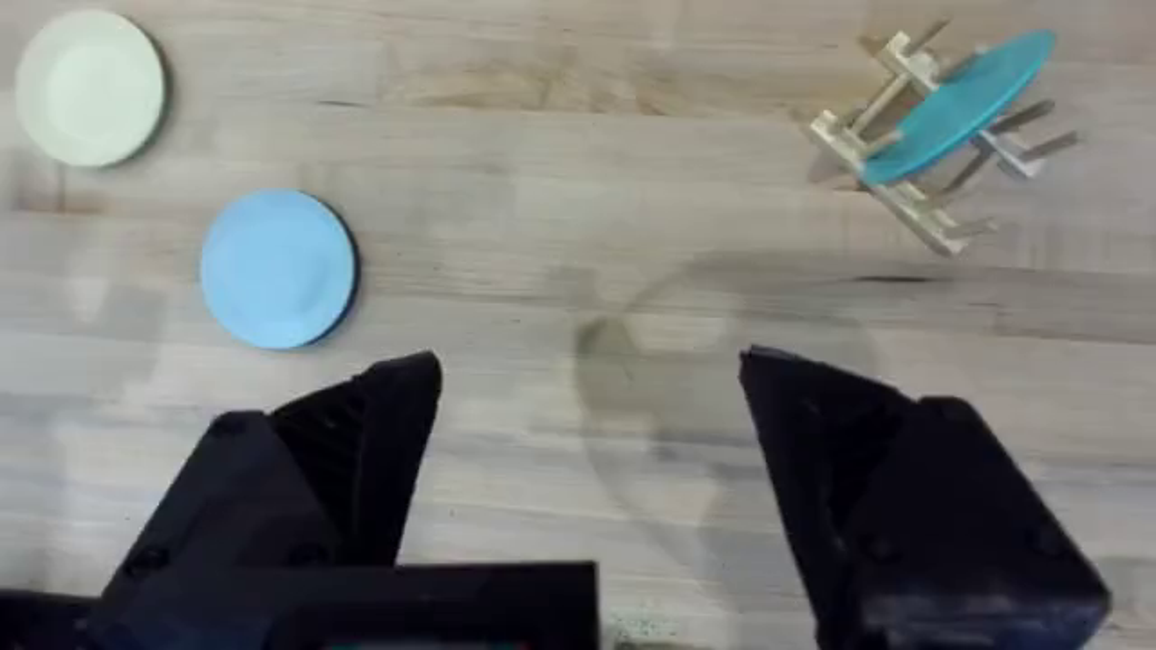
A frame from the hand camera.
Range to the rack at [902, 67]? Roughly is fine. -> 43 cm
Does the blue plate at [277, 268] measure less than 20 cm from side to side? -> Yep
